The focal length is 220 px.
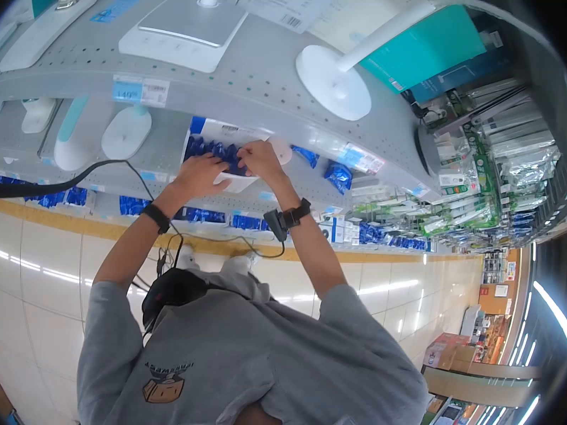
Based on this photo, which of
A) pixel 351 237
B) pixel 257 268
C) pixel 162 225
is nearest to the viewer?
pixel 162 225

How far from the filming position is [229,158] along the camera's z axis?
21.96 inches

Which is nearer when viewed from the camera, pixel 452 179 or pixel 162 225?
pixel 162 225

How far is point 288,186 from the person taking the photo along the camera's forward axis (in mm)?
451

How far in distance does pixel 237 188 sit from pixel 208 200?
38.4 centimetres

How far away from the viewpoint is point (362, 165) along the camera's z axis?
15.04 inches

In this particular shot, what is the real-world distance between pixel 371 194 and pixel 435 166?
0.40 meters

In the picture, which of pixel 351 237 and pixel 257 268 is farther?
pixel 257 268

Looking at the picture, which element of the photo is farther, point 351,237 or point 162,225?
point 351,237

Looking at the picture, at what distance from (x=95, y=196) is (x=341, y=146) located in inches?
49.37

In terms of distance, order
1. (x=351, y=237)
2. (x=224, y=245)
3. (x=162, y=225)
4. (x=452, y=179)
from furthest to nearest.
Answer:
(x=351, y=237) → (x=224, y=245) → (x=452, y=179) → (x=162, y=225)

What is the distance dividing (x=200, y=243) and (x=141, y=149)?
0.99 metres

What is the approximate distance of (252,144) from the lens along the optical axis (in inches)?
18.95

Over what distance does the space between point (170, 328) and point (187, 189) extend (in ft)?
0.89

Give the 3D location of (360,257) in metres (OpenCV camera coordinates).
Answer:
(0.730, 0.419, 1.957)

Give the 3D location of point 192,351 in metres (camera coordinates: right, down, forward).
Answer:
(-0.125, 0.195, 0.241)

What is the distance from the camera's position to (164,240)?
126.3 centimetres

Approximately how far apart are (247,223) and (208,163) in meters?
0.80

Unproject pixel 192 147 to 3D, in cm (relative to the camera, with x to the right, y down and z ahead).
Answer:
(-23.2, -16.8, 51.1)

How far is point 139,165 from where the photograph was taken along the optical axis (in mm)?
519

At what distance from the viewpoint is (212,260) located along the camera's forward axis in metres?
1.28

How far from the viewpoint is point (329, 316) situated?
0.33m

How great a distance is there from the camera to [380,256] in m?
2.12
